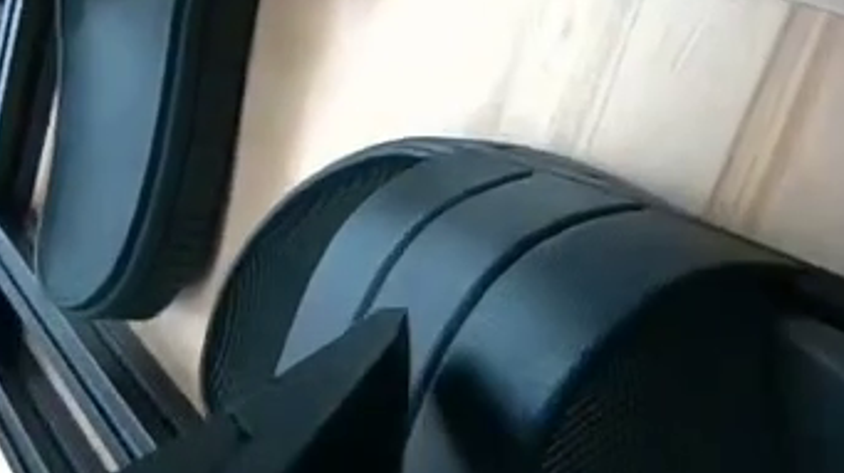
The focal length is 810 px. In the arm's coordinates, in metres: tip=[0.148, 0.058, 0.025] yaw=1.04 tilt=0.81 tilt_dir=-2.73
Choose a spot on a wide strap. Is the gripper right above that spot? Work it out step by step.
Wide strap: at (572, 295)
Where the gripper would land: (601, 352)
Offset right in the picture ≈ 0.002 m
Offset up in the picture ≈ 0.008 m
Picture right, in the arm's axes = (cos(yaw), sin(yaw)) = (cos(1.04), sin(1.04)) = (0.506, 0.862)
Picture up, in the arm's axes = (-sin(yaw), cos(yaw)) = (-0.862, 0.506)
Move = offset right × picture right + offset up × picture up = 0.002 × (0.506, 0.862) + 0.008 × (-0.862, 0.506) = (-0.006, 0.006) m
Target = tip + move = (0.148, 0.058) + (-0.006, 0.006) = (0.142, 0.064) m
Distance to move = √((-0.006)² + 0.006²) = 0.008 m
Lined up (within 0.02 m)? 0.008 < 0.02, so yes
